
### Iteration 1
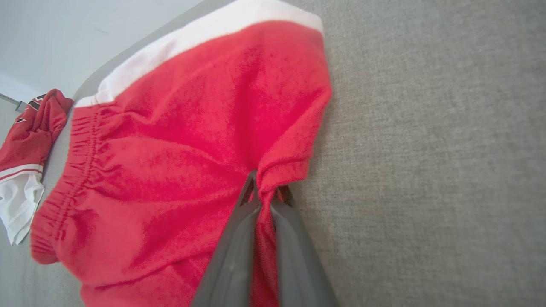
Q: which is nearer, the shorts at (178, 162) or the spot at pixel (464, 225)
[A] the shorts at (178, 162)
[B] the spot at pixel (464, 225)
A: B

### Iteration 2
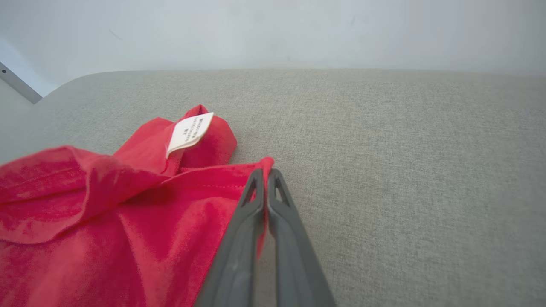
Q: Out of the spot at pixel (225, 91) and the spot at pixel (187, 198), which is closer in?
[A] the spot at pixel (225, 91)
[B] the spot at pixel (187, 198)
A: B
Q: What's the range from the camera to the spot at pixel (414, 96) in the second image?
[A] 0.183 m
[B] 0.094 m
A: A
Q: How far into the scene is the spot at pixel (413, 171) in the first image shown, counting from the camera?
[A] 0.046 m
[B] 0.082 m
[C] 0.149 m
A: B
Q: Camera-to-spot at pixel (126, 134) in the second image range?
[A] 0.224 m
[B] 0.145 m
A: A
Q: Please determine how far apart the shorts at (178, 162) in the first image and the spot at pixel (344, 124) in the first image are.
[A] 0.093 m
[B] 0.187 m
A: A
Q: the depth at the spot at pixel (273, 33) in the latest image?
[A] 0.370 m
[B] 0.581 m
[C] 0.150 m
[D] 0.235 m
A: A
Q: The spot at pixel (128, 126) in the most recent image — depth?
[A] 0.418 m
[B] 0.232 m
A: B
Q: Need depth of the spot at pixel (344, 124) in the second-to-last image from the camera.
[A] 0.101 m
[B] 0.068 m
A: A
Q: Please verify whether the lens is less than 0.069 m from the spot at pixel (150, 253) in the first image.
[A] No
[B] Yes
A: A
